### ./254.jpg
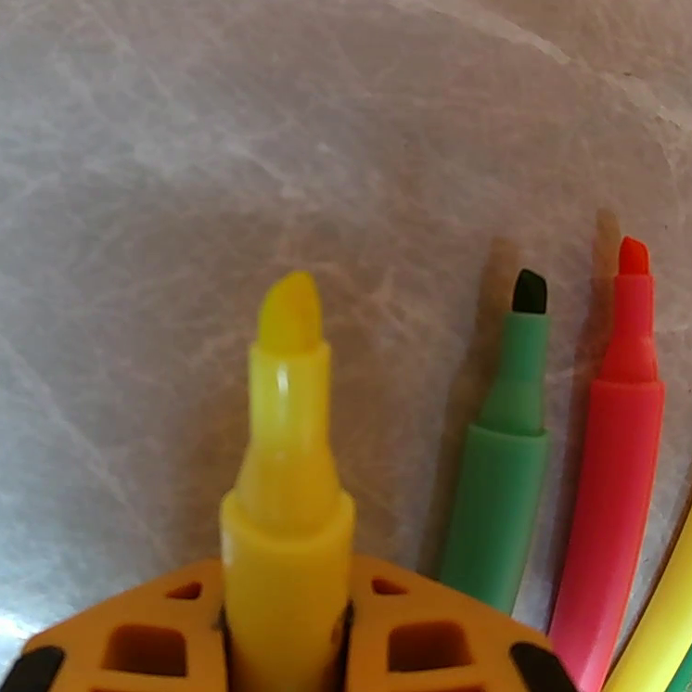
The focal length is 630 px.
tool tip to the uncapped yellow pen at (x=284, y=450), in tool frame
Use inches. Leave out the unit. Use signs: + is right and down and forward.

+0.0, -1.5, -0.4

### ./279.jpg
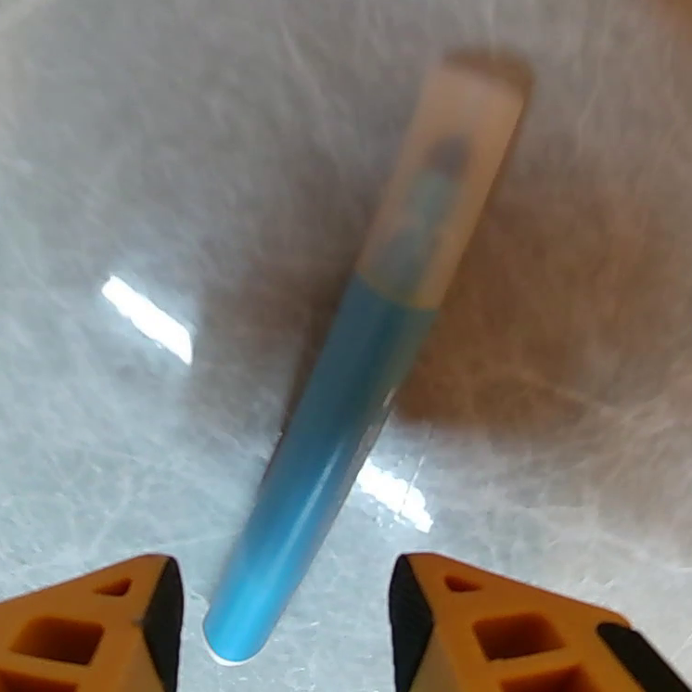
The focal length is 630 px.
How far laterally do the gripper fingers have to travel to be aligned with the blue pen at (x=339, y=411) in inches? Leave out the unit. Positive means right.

+0.4

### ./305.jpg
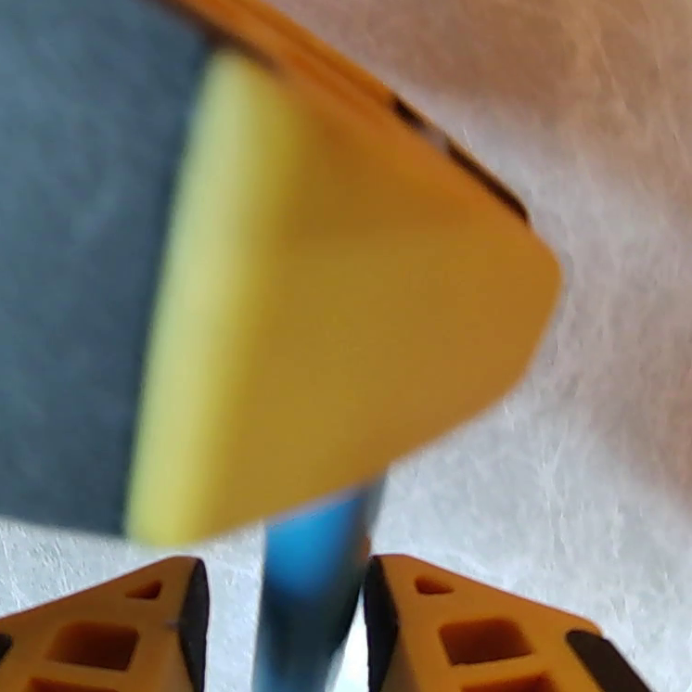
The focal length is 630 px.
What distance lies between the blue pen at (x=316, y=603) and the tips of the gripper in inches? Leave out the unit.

0.6

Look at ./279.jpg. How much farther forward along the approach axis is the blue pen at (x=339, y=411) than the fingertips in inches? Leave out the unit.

0.8

